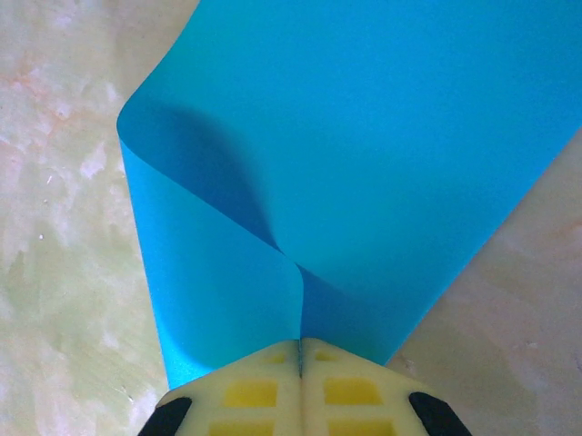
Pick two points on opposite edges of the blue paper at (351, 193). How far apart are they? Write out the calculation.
Physical size ≈ 10.8 cm
Endpoints: (131, 193), (525, 193)
Size in the image = 525 − 131 = 394 px
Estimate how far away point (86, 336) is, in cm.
12.8
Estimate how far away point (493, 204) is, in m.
0.08
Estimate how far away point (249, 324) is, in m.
0.10
